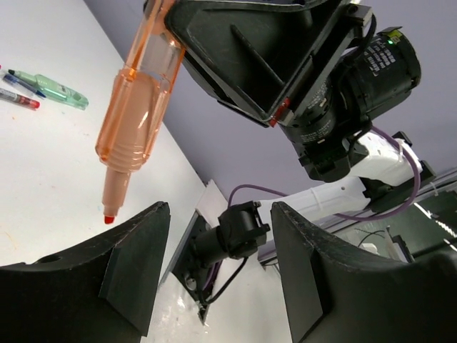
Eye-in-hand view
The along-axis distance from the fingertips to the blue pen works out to 22.4cm.
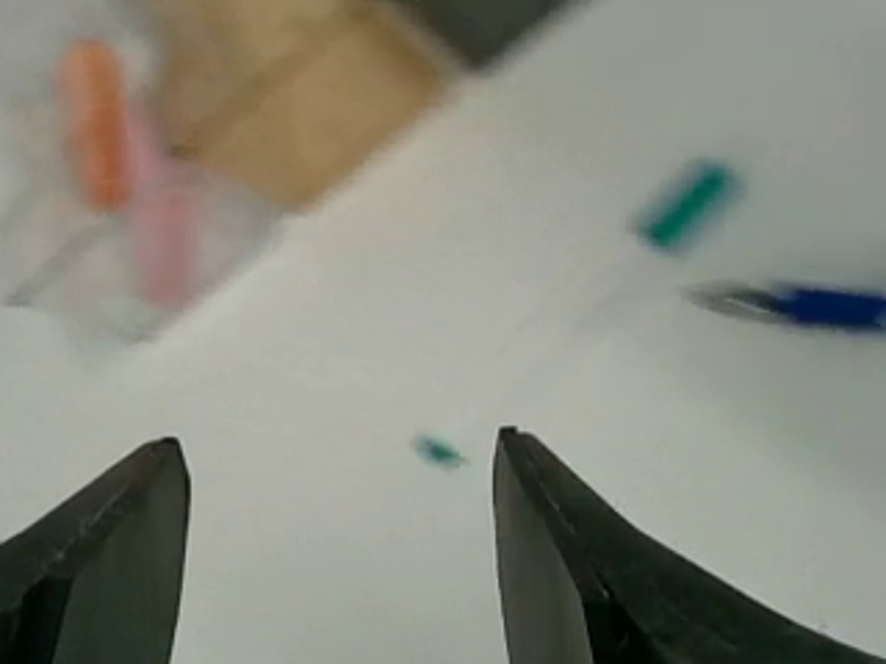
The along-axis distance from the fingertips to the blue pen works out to 10.8cm.
